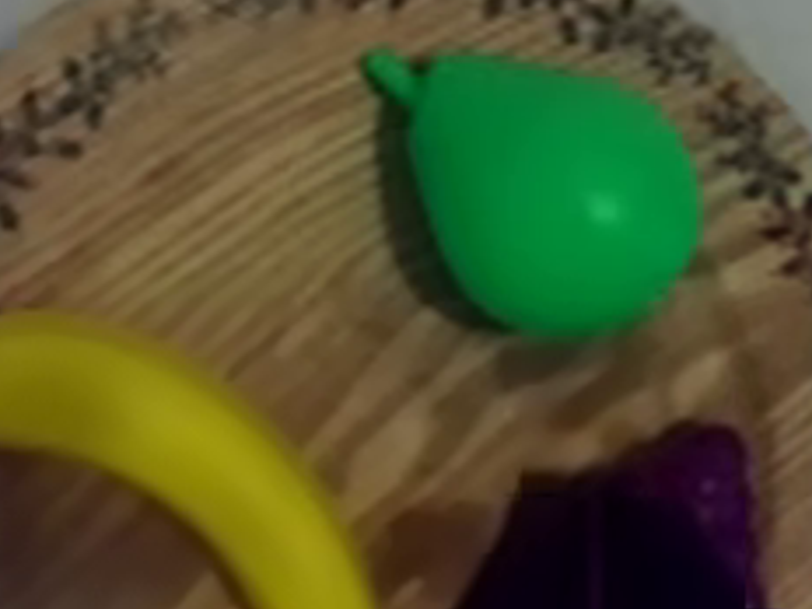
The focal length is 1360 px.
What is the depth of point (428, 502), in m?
0.386
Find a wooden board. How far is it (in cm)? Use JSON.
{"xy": [148, 183], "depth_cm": 35.6}
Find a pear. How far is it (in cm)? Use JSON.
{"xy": [558, 180], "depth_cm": 34.6}
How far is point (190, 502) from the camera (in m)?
0.322
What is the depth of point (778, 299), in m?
0.428
